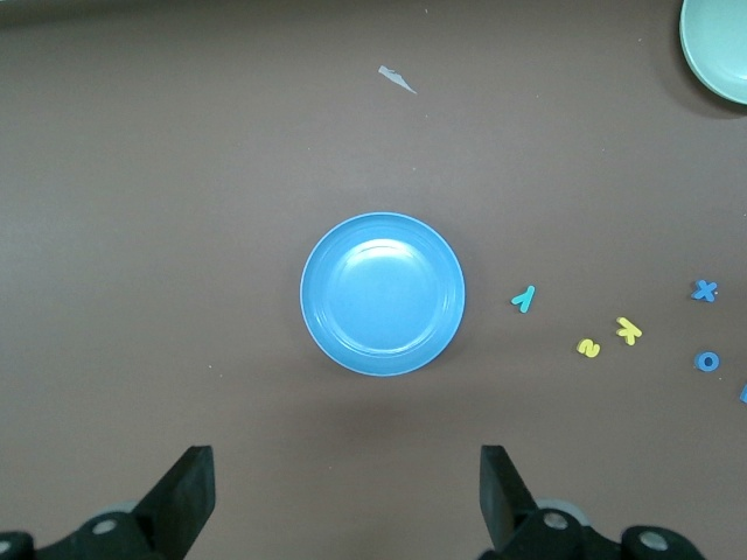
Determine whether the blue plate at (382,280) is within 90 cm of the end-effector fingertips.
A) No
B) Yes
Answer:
B)
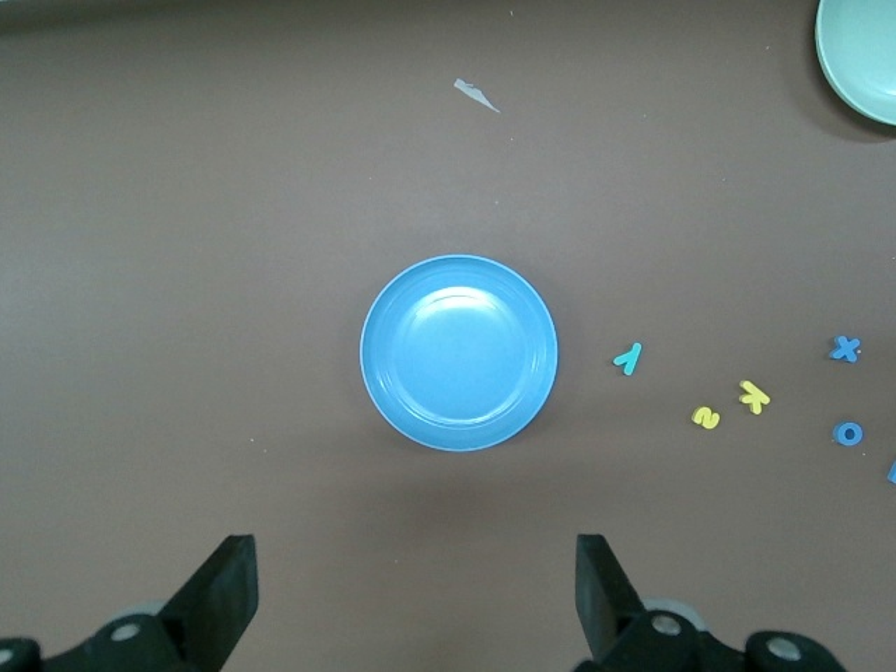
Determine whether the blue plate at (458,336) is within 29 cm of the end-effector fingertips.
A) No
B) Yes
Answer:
A)
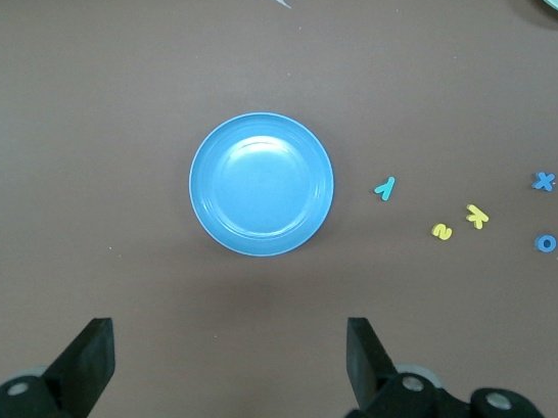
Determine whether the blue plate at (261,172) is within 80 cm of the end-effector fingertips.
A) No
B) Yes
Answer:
B)
